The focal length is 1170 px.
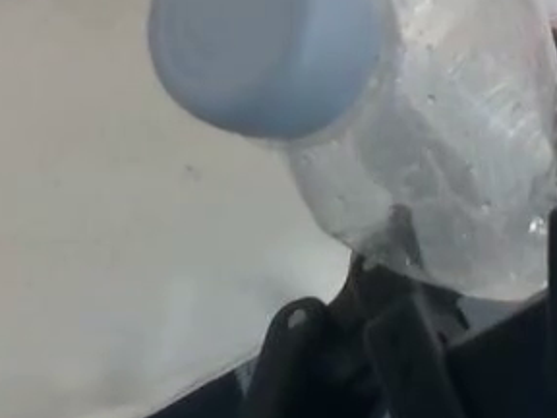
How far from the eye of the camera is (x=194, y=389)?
845 millimetres

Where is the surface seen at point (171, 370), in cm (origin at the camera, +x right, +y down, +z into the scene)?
(-6.8, 10.2, 74.6)

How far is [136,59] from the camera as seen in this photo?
34.1 centimetres

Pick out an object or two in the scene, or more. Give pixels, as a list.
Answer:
- pale cap (258, 22)

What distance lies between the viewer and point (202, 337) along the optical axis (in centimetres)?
69.6

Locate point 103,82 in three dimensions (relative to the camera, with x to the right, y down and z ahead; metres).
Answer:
(-0.050, -0.036, 0.347)

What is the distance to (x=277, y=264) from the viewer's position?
1.998ft

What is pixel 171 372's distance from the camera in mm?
752

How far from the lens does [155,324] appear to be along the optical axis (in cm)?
62.5

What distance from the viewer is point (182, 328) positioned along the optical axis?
2.147 feet

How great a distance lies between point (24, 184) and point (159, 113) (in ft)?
0.168

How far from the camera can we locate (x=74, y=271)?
19.47 inches

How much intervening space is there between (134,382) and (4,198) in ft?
1.166
